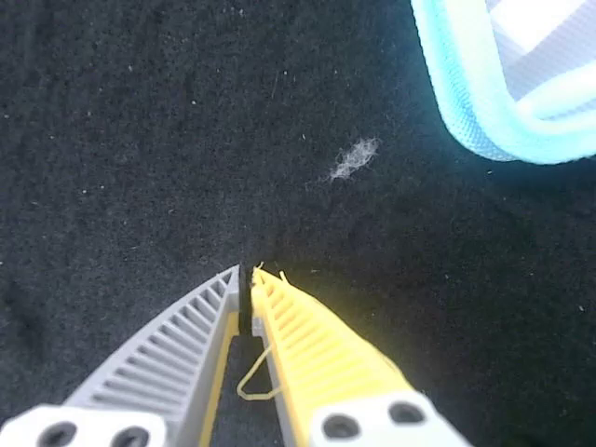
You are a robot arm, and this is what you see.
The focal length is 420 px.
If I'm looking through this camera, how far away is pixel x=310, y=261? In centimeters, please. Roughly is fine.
about 15cm

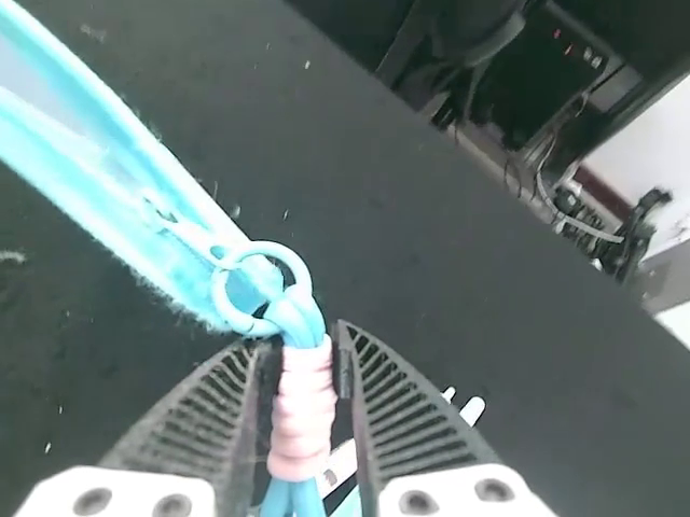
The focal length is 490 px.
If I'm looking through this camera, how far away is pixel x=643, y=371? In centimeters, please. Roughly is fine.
about 41cm

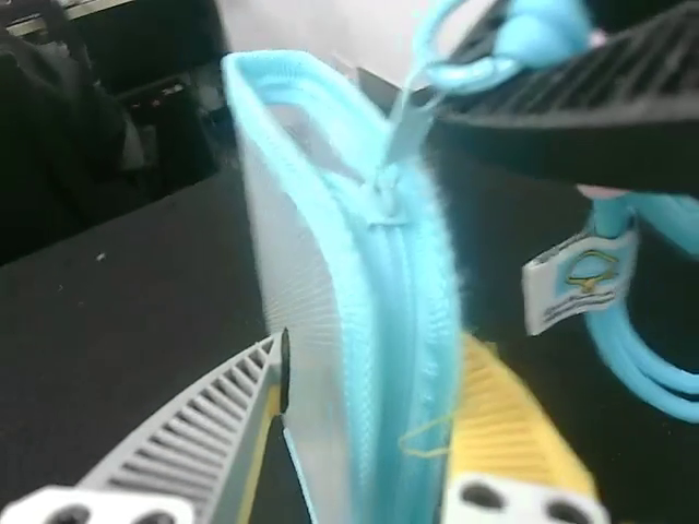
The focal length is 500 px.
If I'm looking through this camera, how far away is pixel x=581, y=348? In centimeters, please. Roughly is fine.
about 31cm

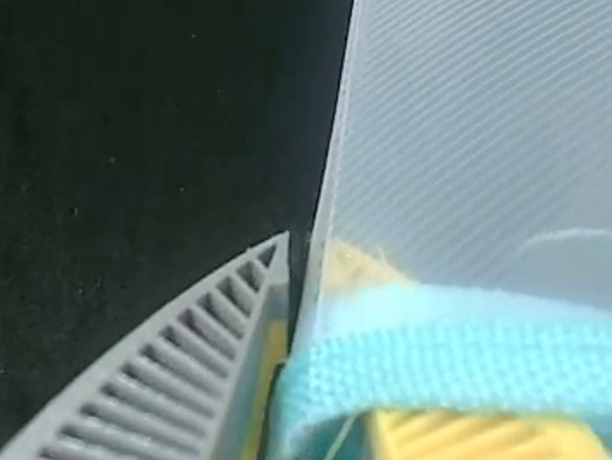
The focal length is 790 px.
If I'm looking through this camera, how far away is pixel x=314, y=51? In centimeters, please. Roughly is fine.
about 25cm

